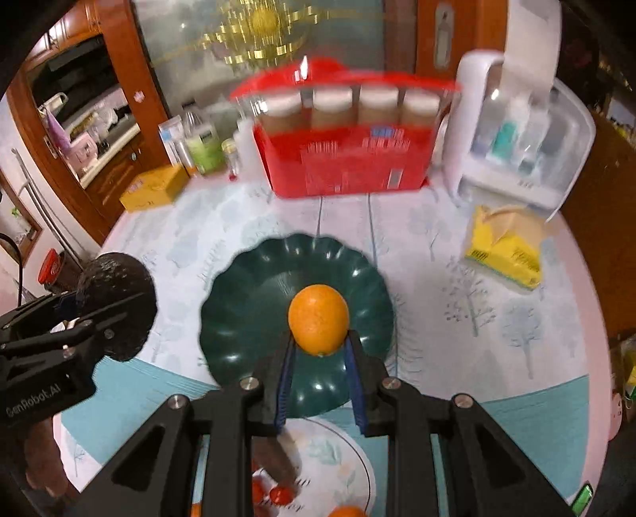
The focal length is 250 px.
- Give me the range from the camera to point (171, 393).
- About 25.7 centimeters.
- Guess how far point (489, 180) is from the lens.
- About 29.9 centimeters.
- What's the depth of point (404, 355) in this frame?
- About 26.8 centimeters.
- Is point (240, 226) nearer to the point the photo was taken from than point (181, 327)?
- Nope.
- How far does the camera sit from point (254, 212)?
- About 42.0 centimeters.
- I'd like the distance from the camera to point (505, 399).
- About 21.3 centimeters.
